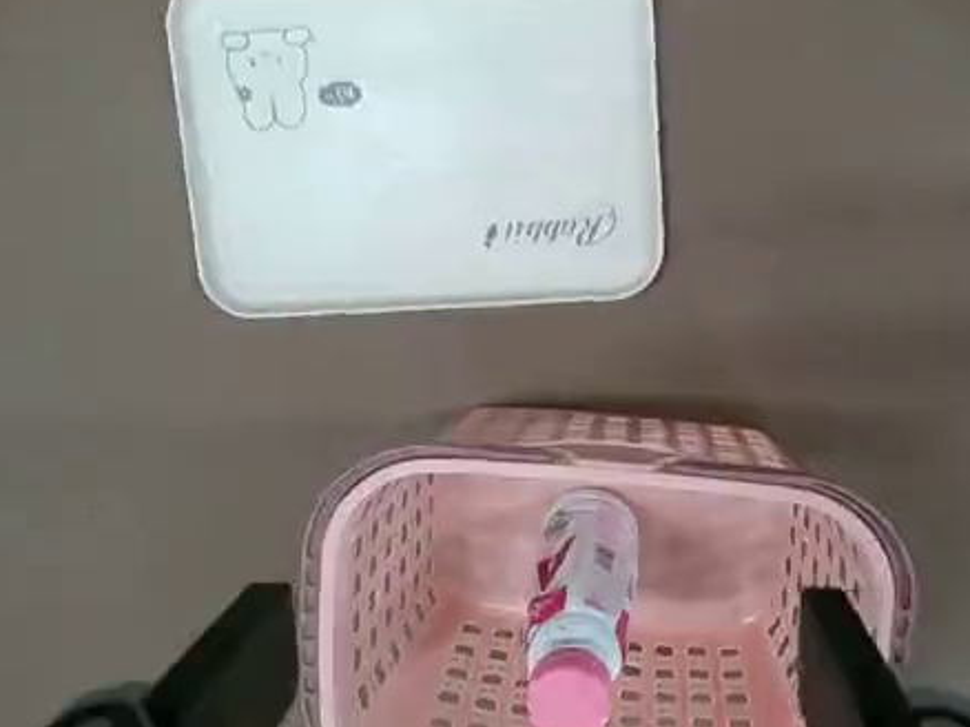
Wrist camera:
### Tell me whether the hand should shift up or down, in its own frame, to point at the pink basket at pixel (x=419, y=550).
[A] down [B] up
A

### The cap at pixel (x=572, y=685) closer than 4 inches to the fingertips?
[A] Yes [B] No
B

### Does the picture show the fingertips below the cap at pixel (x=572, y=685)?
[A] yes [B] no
B

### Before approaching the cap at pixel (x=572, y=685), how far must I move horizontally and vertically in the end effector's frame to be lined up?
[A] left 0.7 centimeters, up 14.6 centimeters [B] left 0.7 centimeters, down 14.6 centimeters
B

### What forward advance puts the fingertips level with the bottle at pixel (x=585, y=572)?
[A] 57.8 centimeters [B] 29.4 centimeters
B

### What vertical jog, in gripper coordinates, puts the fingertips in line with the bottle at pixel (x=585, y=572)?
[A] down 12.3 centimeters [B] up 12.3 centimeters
A

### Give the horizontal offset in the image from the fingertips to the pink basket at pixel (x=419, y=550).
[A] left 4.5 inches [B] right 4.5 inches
A

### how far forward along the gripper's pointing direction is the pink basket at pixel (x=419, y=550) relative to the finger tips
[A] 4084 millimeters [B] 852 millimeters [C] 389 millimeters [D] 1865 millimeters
C

